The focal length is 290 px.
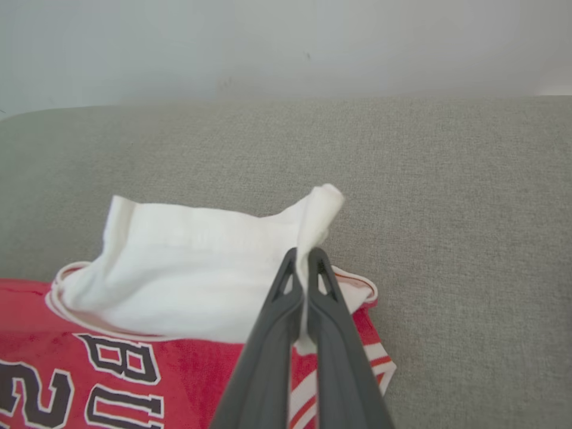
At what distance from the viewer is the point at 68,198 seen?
0.318 m

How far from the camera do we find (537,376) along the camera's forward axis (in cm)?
15.2

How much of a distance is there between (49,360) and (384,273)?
0.859 ft

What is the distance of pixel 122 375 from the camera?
21.2 centimetres

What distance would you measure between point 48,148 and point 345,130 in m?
0.375

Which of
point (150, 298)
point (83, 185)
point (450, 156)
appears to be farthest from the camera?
point (83, 185)

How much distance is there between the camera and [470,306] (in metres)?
0.177

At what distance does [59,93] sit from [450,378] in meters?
0.984

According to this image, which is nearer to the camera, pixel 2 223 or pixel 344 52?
pixel 2 223

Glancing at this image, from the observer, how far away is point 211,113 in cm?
34.0

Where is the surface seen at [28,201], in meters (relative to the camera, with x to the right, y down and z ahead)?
(-0.284, -0.015, 0.337)

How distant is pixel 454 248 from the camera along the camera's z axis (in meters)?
0.196

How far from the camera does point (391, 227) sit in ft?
0.706

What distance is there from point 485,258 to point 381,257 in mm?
70

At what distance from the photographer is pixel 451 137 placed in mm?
242

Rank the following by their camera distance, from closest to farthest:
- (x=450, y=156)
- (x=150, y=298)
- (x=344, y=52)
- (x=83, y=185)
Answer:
1. (x=150, y=298)
2. (x=450, y=156)
3. (x=83, y=185)
4. (x=344, y=52)

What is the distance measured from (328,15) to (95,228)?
426 mm

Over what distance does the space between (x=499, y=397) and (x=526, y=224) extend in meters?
0.116

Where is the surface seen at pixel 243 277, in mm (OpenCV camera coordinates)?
(-19, 28, 131)

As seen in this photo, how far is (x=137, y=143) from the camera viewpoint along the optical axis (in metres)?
0.340

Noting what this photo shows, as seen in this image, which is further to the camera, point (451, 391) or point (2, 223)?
point (2, 223)

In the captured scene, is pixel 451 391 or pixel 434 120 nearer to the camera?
pixel 451 391

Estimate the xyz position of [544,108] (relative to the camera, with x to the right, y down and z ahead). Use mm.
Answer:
(225, -93, 232)
